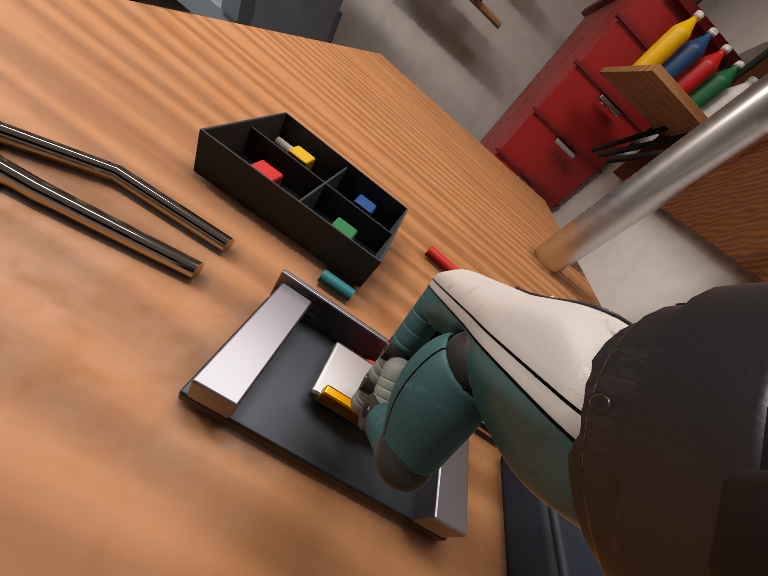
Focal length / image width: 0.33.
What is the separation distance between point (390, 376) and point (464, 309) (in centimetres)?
6.0

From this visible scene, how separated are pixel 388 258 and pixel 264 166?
0.20 m

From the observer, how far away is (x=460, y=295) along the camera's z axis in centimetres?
10.3

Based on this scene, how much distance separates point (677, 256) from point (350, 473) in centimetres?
183.4

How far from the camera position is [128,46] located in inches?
14.43

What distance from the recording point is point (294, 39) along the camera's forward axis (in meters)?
0.80

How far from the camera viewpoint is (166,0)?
239.5 cm

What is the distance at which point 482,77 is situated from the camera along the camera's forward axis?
11.527 feet

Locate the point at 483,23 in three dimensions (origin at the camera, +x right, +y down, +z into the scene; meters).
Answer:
(1.142, -3.035, 3.232)

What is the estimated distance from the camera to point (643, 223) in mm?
1617

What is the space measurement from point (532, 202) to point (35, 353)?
5.558ft

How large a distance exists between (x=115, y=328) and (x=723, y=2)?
4279 mm

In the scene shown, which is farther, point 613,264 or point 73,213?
point 613,264

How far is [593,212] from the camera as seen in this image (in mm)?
749

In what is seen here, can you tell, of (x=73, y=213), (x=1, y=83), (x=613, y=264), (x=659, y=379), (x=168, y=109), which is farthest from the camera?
(x=613, y=264)

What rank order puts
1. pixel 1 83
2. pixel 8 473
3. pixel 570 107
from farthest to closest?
1. pixel 570 107
2. pixel 1 83
3. pixel 8 473

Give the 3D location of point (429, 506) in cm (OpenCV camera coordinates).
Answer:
(3.2, 15.6, 20.1)

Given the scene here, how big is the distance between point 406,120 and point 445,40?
347.7cm

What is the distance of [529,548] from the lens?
0.749ft

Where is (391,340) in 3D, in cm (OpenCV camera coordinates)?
(0.4, 2.9, 15.3)

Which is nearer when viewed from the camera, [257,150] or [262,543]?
[262,543]

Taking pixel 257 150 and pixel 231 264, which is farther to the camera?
pixel 257 150

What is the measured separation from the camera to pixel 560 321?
0.06m
